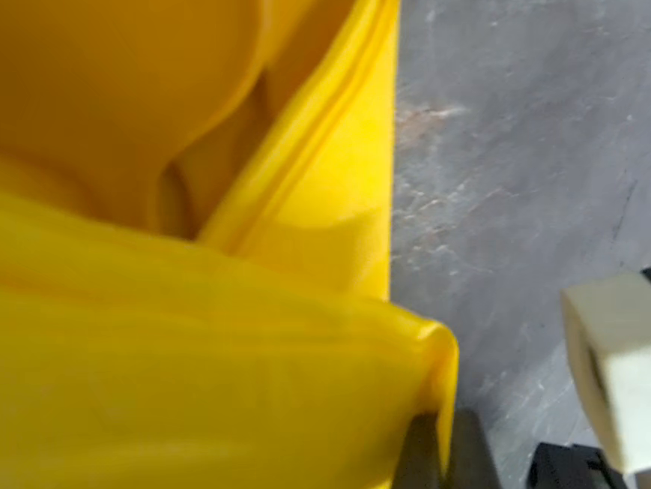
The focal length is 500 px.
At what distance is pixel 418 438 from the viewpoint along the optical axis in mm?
88

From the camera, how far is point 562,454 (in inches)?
6.70

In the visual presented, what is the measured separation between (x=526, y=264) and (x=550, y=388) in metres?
0.10

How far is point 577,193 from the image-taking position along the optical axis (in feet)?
0.61

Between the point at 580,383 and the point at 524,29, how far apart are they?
0.288 ft

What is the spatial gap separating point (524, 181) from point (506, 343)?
67 millimetres

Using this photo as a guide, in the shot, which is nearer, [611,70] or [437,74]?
[437,74]

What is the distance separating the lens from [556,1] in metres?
0.13

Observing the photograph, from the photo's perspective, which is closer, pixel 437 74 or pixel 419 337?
pixel 419 337

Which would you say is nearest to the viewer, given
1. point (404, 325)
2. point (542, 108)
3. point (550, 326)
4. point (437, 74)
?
point (404, 325)

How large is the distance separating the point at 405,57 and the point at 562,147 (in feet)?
0.30

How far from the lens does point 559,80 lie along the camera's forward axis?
0.15 metres

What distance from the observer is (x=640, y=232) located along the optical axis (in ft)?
0.87

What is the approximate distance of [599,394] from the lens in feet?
0.36

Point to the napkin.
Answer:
[171, 397]

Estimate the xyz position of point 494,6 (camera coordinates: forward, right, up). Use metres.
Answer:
(0.114, 0.042, 0.055)

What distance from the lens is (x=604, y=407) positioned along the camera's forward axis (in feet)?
0.35

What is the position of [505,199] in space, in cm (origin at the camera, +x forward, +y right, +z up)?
(15.3, 5.8, 1.3)
